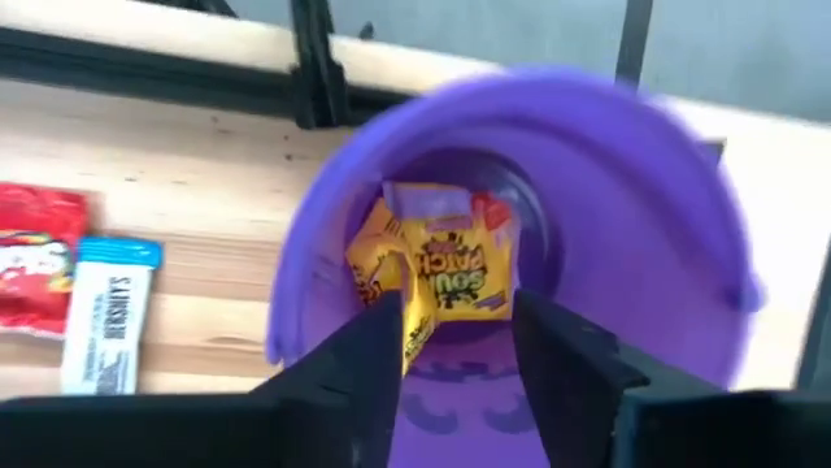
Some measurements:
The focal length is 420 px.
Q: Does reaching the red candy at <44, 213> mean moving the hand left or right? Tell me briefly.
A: I'd say left.
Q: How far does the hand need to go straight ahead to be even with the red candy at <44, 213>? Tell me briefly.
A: I'd say 9.3 centimeters.
